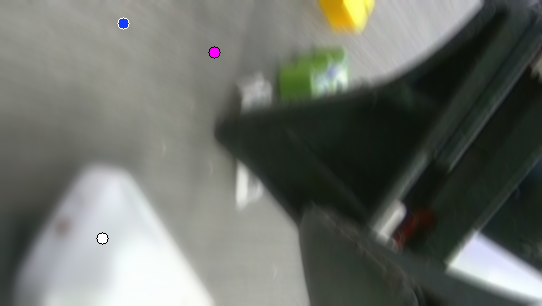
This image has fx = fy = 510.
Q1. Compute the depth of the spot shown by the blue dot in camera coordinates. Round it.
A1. 17 cm

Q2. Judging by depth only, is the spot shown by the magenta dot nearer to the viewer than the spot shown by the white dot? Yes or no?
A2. No

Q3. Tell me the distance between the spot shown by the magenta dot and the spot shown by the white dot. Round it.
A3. 11 cm

